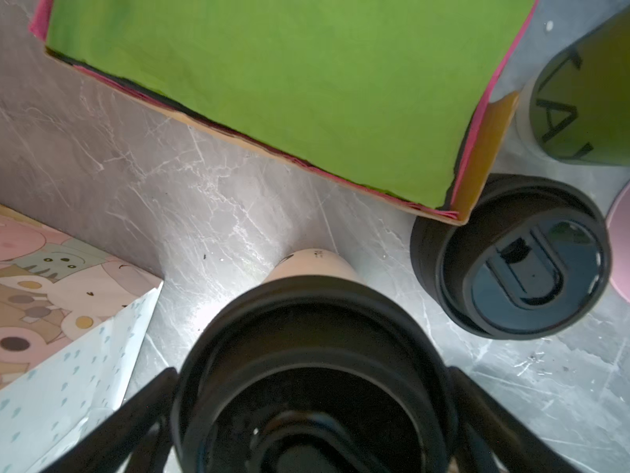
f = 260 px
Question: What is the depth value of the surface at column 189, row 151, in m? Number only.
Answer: 0.179

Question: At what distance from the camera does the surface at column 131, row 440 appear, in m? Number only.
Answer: 0.070

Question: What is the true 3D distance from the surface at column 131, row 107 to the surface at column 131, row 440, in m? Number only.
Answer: 0.186

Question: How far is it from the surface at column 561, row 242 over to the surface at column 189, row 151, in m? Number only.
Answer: 0.220

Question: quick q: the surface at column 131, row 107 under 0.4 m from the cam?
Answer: yep

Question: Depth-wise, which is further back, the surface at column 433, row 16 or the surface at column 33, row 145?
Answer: surface at column 33, row 145

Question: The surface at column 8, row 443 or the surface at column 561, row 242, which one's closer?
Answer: surface at column 8, row 443

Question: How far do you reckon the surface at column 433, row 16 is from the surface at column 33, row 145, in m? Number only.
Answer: 0.262

